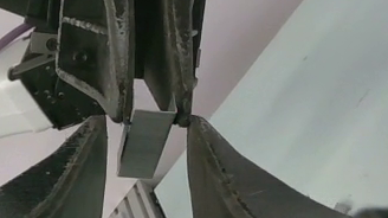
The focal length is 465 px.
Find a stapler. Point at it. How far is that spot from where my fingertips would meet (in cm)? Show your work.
Where the fingertips would meet: pixel (146, 125), depth ≈ 14.9 cm
Stapler: pixel (146, 143), depth ≈ 15.3 cm
Forward = object depth - fingertip depth = 15.3 - 14.9 = 0.4 cm
Right of the fingertips ≈ 0.0 cm
Down from the fingertips ≈ 0.7 cm
Distance = sqrt(forward^2 + right^2 + down^2) = sqrt(0.4^2 + 0.0^2 + 0.7^2) = 0.8 cm
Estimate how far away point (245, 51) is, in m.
0.82
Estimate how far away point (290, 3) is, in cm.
80.9
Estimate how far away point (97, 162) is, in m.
0.11
